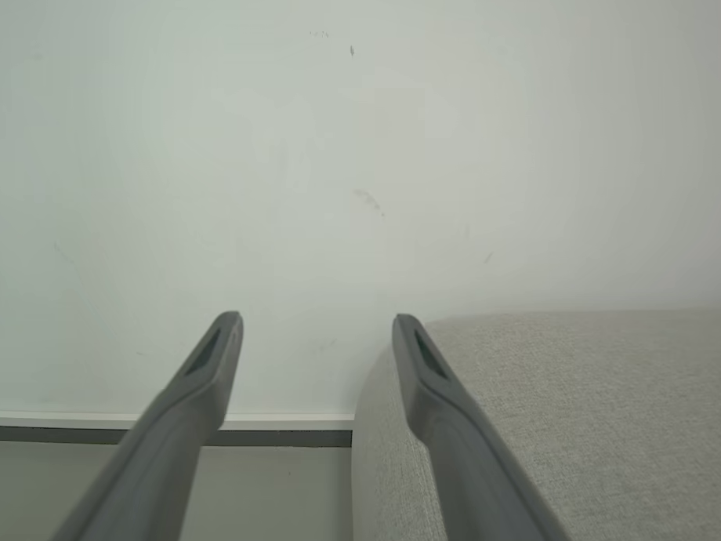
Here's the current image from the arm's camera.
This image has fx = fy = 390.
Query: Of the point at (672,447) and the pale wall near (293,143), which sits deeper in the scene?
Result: pale wall near (293,143)
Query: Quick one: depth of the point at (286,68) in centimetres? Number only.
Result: 42.7
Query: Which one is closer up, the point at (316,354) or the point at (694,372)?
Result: point at (694,372)
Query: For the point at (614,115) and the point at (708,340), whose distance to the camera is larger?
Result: point at (614,115)
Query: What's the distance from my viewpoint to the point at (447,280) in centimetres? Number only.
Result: 53.8
